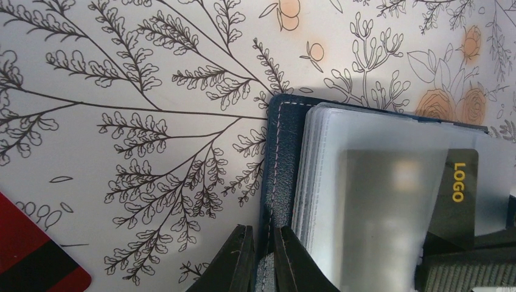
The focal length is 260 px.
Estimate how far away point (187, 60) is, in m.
0.083
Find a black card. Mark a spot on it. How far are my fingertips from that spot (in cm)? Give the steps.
Where the fingertips would meet: at (264, 240), depth: about 9.5 cm
Black card: at (450, 236), depth: about 10.3 cm
Ahead = object depth - fingertip depth = 10.3 - 9.5 = 0.8 cm
Right of the fingertips: about 7.4 cm
Down from the fingertips: about 0.2 cm
Distance = sqrt(ahead^2 + right^2 + down^2) = sqrt(0.8^2 + 7.4^2 + 0.2^2) = 7.4 cm
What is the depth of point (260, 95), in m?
0.095
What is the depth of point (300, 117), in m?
0.099
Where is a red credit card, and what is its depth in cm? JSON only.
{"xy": [38, 267], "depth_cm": 7.0}
